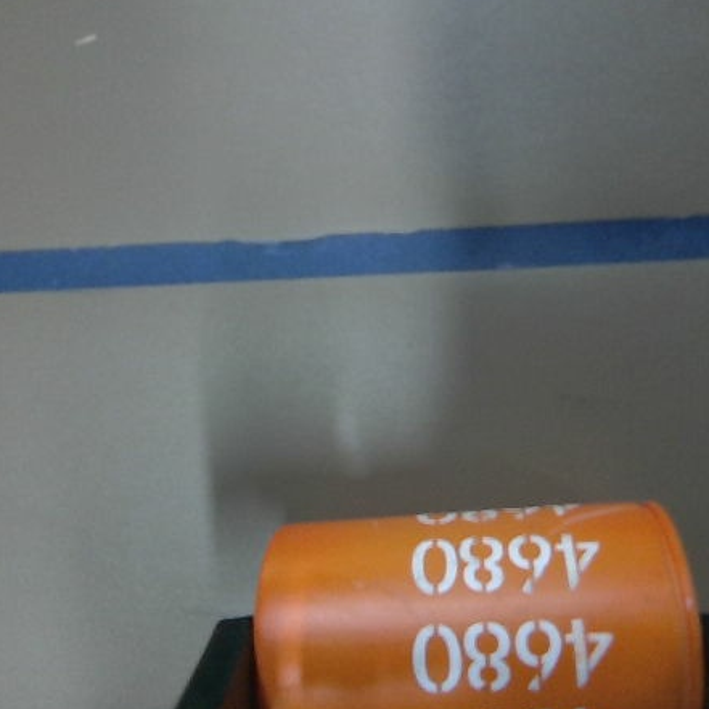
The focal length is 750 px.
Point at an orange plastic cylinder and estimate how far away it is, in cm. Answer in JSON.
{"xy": [523, 626], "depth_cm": 13.2}
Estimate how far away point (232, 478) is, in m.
0.18
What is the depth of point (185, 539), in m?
0.18
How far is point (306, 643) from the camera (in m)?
0.13
